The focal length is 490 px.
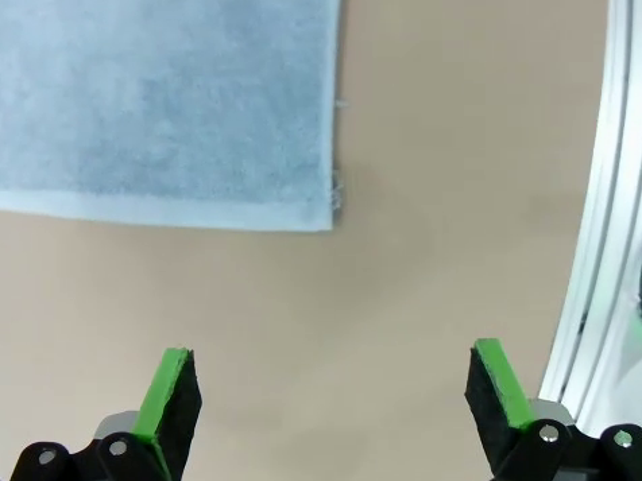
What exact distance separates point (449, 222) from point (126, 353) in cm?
27.2

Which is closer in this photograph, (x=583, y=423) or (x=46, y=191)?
(x=46, y=191)

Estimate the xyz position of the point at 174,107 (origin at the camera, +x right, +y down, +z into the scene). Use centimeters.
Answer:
(-9.4, -8.5, 29.7)

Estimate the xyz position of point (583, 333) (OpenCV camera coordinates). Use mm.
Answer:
(269, 98, 448)

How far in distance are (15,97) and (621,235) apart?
54.3 cm

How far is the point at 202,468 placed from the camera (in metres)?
0.404

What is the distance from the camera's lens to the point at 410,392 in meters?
0.338

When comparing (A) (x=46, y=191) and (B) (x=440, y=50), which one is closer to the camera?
(B) (x=440, y=50)

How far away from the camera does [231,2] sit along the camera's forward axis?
0.269 metres

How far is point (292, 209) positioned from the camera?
1.005 ft

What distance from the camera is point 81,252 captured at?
348 millimetres

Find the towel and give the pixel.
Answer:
(146,51)

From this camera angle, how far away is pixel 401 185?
289 millimetres

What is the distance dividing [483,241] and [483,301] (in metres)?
0.041

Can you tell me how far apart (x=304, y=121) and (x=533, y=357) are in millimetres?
221

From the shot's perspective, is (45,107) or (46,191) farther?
(46,191)

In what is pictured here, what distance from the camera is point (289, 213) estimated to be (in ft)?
1.009

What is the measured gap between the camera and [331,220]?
30.4 cm
